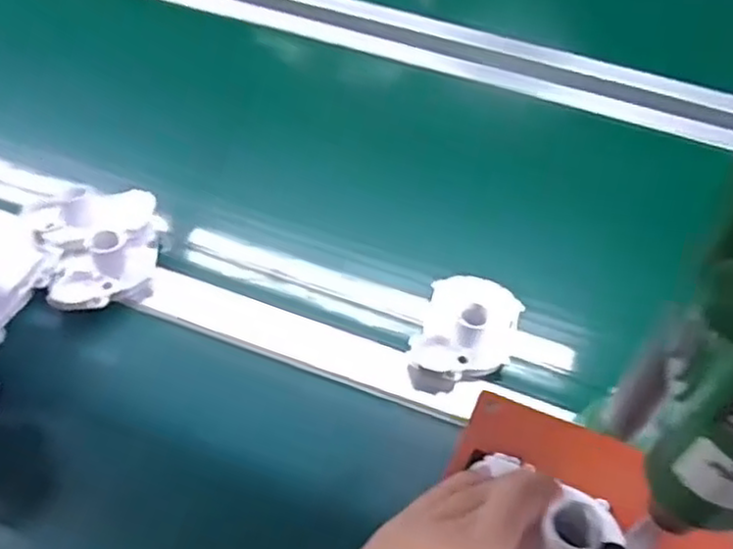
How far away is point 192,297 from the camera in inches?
21.48

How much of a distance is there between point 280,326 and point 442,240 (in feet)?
3.047

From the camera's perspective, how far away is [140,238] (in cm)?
54.7

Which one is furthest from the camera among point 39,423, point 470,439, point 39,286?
point 39,286

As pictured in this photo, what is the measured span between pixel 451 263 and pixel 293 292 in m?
0.916

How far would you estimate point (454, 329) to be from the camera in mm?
508

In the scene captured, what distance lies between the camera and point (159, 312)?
0.526m

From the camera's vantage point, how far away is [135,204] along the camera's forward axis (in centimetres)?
56.3

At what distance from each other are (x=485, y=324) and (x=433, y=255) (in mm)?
955

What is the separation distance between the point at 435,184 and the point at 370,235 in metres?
0.187

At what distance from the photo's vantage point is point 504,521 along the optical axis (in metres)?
0.299

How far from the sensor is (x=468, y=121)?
1.412 metres

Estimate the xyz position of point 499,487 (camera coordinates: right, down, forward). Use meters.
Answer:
(0.058, 0.094, 0.305)

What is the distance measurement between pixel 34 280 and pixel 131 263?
0.231 feet

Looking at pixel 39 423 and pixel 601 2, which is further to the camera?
pixel 601 2

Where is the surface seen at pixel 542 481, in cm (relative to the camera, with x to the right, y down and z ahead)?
(7.8, 9.1, 30.6)

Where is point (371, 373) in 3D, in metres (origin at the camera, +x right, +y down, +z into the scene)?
(0.004, 0.073, 0.515)

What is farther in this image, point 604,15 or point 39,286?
point 604,15

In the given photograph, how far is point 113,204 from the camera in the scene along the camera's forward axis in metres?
0.555

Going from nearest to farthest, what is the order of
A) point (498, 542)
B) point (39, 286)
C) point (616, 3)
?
point (498, 542)
point (39, 286)
point (616, 3)

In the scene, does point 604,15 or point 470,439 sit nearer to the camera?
point 470,439

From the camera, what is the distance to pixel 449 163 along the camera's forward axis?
4.705ft

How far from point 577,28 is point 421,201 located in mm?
628
